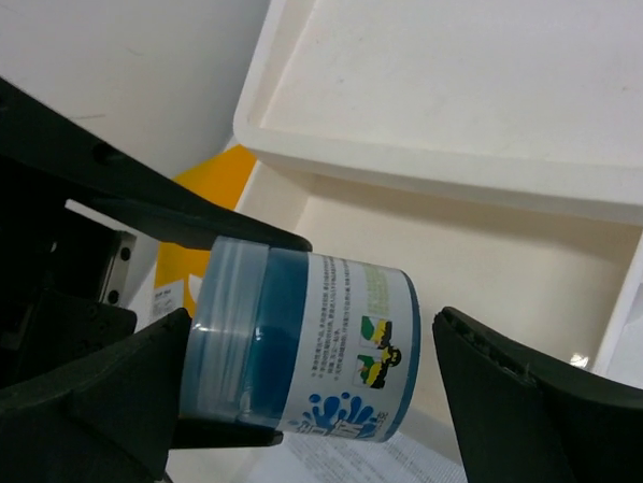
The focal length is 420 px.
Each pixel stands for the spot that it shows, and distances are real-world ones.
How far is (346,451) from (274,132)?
0.326 metres

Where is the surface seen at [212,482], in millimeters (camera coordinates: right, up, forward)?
(-130, -286, 491)

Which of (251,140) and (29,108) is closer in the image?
(29,108)

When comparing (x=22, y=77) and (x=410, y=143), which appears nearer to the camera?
(x=410, y=143)

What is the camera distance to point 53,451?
6.8 centimetres

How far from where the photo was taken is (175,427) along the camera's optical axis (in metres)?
0.128

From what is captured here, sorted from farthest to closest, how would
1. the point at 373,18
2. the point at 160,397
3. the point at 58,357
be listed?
the point at 373,18 > the point at 58,357 > the point at 160,397

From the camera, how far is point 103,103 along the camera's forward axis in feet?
2.102

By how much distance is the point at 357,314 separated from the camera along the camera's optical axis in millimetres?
129

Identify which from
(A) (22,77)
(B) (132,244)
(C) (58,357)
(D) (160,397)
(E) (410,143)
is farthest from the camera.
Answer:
(A) (22,77)

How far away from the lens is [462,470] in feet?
1.211

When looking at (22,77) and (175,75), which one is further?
(175,75)

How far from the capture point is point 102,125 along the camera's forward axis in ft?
2.135

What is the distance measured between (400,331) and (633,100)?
15.1 cm

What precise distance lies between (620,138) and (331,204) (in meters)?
0.202

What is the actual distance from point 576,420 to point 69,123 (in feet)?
0.498

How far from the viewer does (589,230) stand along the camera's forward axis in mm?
240

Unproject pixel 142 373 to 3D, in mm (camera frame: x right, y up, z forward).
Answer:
(-44, -33, 103)

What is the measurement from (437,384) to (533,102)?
17.0 cm

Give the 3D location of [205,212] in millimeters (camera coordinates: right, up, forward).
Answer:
(-41, 10, 151)

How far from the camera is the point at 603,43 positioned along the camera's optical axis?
197 mm

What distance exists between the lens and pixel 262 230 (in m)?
0.157

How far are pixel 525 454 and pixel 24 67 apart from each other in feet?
2.291
